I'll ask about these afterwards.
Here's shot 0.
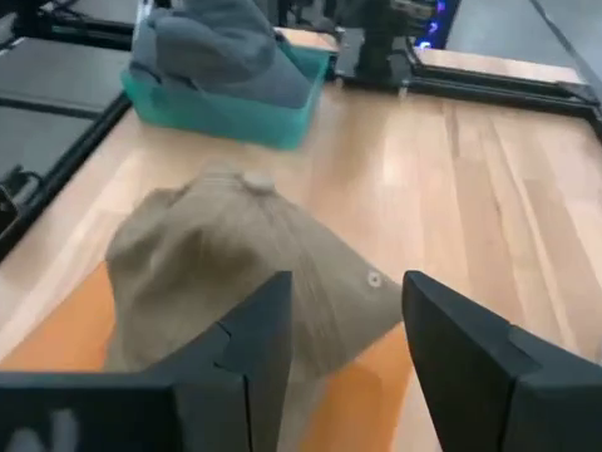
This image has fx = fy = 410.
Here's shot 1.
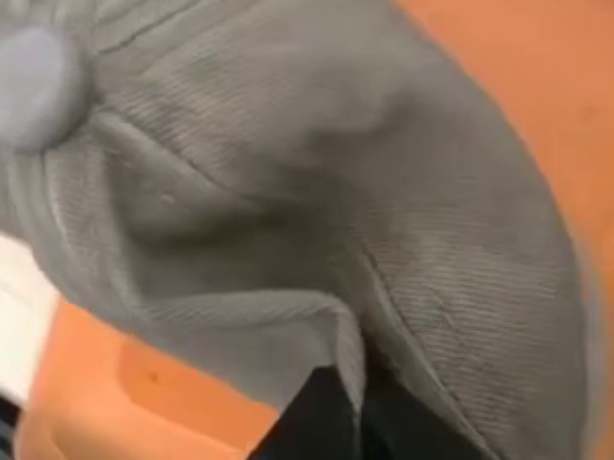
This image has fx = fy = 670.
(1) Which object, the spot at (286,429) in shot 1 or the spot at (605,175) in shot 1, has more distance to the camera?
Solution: the spot at (605,175) in shot 1
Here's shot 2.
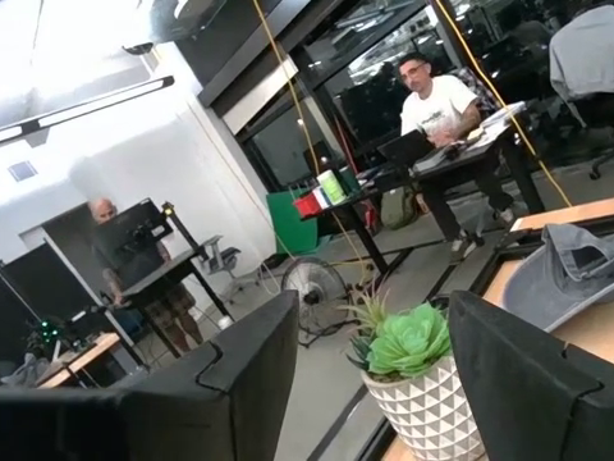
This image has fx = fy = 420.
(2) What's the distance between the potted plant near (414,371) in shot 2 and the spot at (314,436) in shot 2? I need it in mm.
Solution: 1975 mm
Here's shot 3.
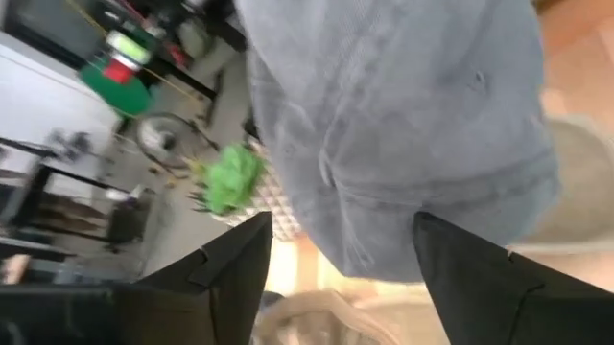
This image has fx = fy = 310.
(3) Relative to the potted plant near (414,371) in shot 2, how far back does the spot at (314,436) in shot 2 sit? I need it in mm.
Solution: 1736 mm
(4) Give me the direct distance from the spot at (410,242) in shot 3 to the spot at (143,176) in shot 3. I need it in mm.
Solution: 4041 mm
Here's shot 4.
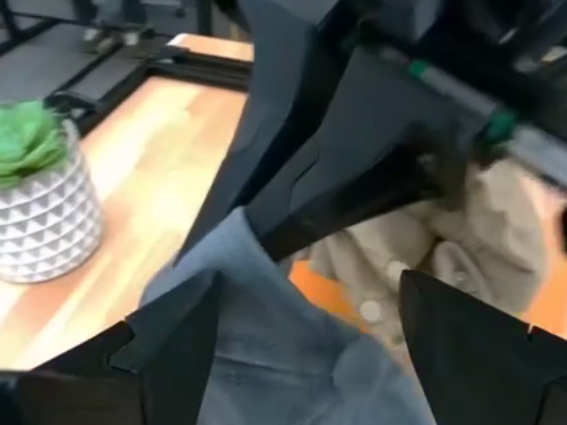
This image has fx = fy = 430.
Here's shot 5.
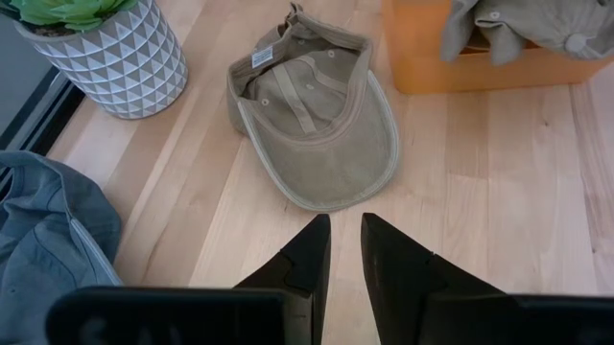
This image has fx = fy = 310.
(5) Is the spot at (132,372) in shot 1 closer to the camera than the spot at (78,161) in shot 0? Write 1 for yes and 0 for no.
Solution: 1
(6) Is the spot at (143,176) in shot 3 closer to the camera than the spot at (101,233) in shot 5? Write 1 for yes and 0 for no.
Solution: 0
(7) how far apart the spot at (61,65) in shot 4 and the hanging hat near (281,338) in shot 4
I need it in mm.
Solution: 2955 mm
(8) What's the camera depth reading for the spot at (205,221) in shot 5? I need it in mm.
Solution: 336 mm
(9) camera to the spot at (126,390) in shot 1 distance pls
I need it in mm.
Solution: 304 mm
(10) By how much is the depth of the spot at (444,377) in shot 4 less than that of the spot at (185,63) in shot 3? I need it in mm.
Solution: 3732 mm
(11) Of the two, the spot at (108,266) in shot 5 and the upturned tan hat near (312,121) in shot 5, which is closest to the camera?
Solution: the spot at (108,266) in shot 5
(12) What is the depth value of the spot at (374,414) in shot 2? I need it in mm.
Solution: 2038 mm
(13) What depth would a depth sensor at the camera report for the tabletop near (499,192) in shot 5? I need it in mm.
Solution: 328 mm
